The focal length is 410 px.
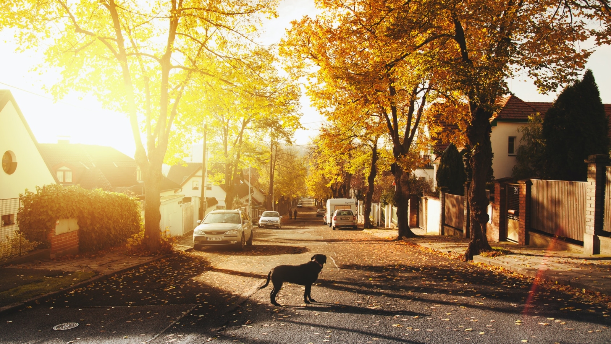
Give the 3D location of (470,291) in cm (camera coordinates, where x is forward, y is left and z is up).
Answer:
(710, -290, -209)

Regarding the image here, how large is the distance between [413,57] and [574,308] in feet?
25.5

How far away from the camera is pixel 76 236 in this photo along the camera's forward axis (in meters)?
12.4

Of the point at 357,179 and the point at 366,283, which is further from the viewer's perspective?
the point at 357,179

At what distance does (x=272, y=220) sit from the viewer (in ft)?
118

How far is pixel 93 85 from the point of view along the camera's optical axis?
534 inches

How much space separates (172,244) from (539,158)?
16898 mm

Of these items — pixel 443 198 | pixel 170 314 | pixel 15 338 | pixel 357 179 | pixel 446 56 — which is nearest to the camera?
pixel 15 338

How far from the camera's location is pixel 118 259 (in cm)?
1178

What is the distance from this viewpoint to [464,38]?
11.2m

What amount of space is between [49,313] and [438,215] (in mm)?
19388

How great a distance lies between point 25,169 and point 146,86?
411 inches

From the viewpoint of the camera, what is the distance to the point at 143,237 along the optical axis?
537 inches

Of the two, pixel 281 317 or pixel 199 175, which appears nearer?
pixel 281 317

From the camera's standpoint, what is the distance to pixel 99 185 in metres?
36.5

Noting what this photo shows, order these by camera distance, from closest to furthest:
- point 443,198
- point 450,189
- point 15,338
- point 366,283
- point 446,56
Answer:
point 15,338, point 366,283, point 446,56, point 443,198, point 450,189

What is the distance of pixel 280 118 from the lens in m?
14.9

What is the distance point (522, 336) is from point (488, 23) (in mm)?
8437

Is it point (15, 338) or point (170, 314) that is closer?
point (15, 338)

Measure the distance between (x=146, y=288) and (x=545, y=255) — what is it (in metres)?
9.96

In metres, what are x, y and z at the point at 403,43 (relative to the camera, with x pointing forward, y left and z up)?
(11.50, -2.78, 3.66)

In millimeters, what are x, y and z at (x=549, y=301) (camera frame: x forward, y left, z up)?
(6301, -3798, -2017)

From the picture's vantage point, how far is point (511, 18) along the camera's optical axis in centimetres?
995
